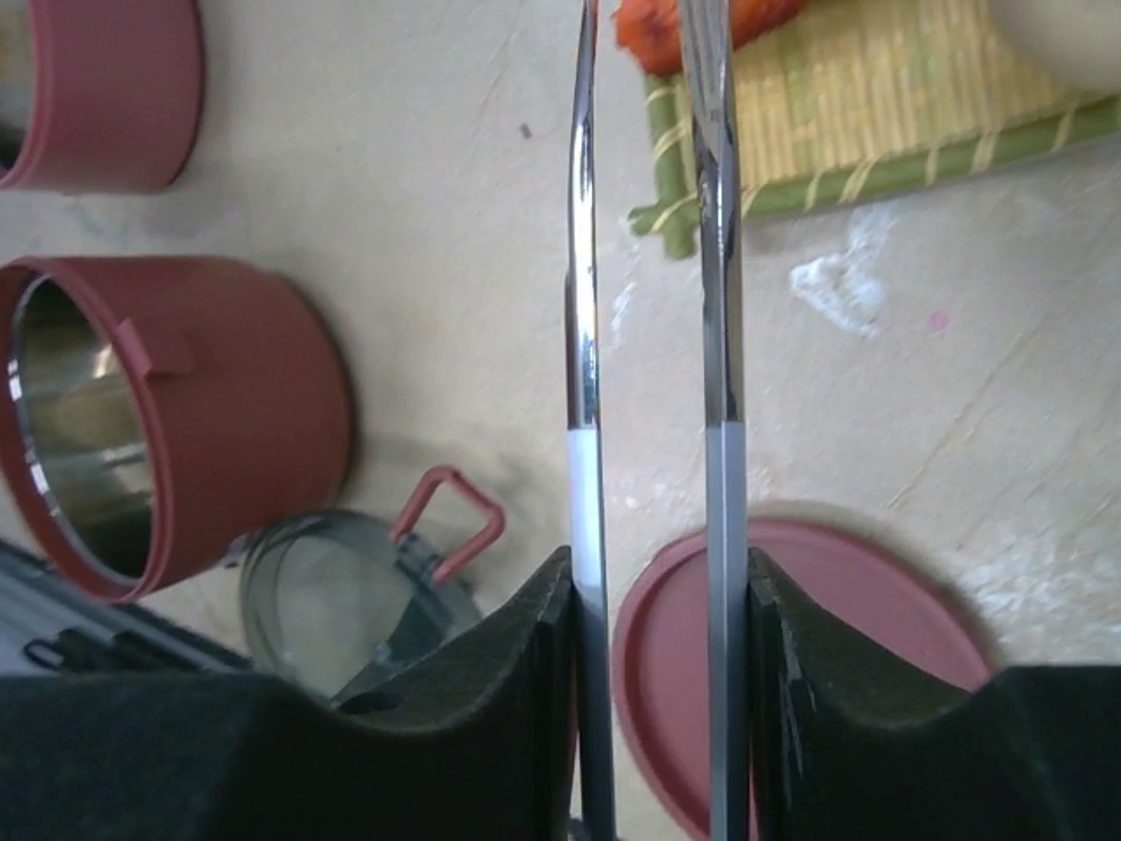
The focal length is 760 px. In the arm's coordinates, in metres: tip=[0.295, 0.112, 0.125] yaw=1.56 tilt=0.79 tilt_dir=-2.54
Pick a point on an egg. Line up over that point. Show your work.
Egg: at (1114, 44)
Spot straight below the gripper: (844, 455)
Offset right in the image ≈ 0.068 m
Offset up in the image ≈ 0.101 m
Image right, in the arm's axes = (cos(yaw), sin(yaw)) = (cos(1.56), sin(1.56)) = (0.011, 1.000)
Image up, in the arm's axes = (-sin(yaw), cos(yaw)) = (-1.000, 0.011)
Move = offset right × image right + offset up × image up = 0.068 × (0.011, 1.000) + 0.101 × (-1.000, 0.011) = (-0.100, 0.069) m
New position = tip + move = (0.295, 0.112) + (-0.100, 0.069) = (0.195, 0.181) m
Length of the move = √((-0.100)² + 0.069²) = 0.121 m
Lined up to begin with (within 0.02 m)? 0.121 ≥ 0.02, so no
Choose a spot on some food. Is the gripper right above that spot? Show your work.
Food: at (640, 34)
Spot straight below the gripper: (844, 455)
Offset right in the image ≈ -0.052 m
Offset up in the image ≈ 0.124 m
Image right, in the arm's axes = (cos(yaw), sin(yaw)) = (cos(1.56), sin(1.56)) = (0.011, 1.000)
Image up, in the arm's axes = (-sin(yaw), cos(yaw)) = (-1.000, 0.011)
Move = offset right × image right + offset up × image up = -0.052 × (0.011, 1.000) + 0.124 × (-1.000, 0.011) = (-0.125, -0.051) m
New position = tip + move = (0.295, 0.112) + (-0.125, -0.051) = (0.170, 0.061) m
Length of the move = √((-0.125)² + (-0.051)²) = 0.135 m
Lined up (within 0.02 m)? 0.135 ≥ 0.02, so no
